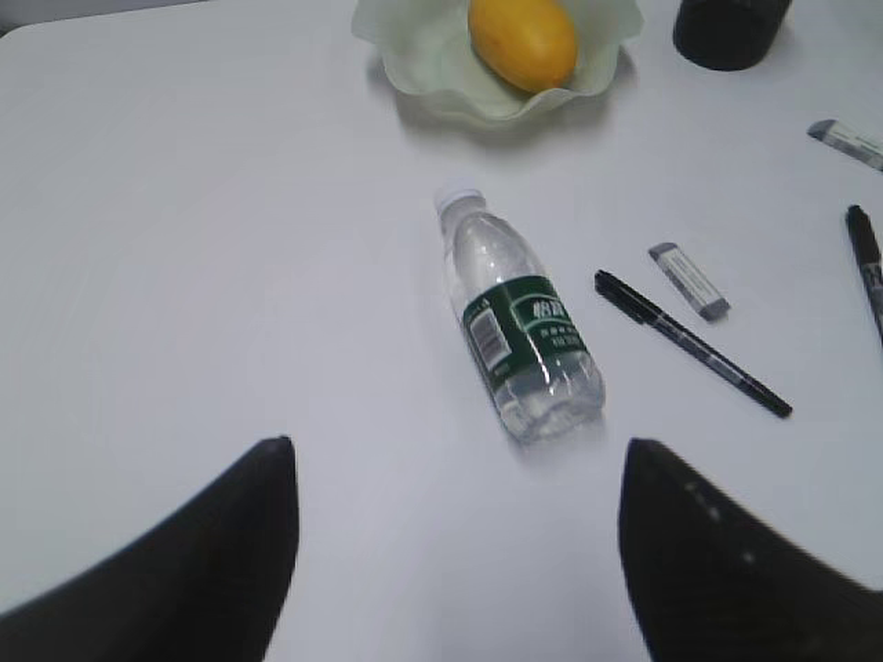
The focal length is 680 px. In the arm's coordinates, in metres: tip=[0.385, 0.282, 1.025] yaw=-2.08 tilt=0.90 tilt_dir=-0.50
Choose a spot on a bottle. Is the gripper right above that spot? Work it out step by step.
Bottle: pixel (523, 333)
Going straight down, the gripper lands at: (452, 632)
Gap right in the picture ≈ 0.036 m
Gap up in the picture ≈ 0.135 m
Picture right, in the arm's axes = (cos(yaw), sin(yaw)) = (cos(-2.08), sin(-2.08)) = (-0.487, -0.873)
Picture up, in the arm's axes = (-sin(yaw), cos(yaw)) = (0.873, -0.487)
Move = gap right × picture right + gap up × picture up = 0.036 × (-0.487, -0.873) + 0.135 × (0.873, -0.487) = (0.100, -0.097) m
Goal = tip + move = (0.385, 0.282) + (0.100, -0.097) = (0.485, 0.185) m
Distance to move = √(0.100² + (-0.097)²) = 0.139 m
Lined up (within 0.02 m)? 0.139 ≥ 0.02, so no
